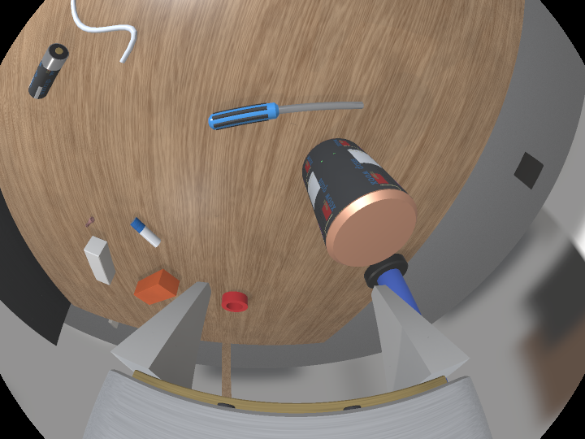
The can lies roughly 2.5 inches from the fingertips.
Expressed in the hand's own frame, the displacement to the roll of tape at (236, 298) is 4.0 inches left, 7.9 inches down and 6.4 inches forward.
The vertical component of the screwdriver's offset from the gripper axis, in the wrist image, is 3.5 inches up.
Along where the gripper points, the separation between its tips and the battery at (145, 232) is 4.7 inches.
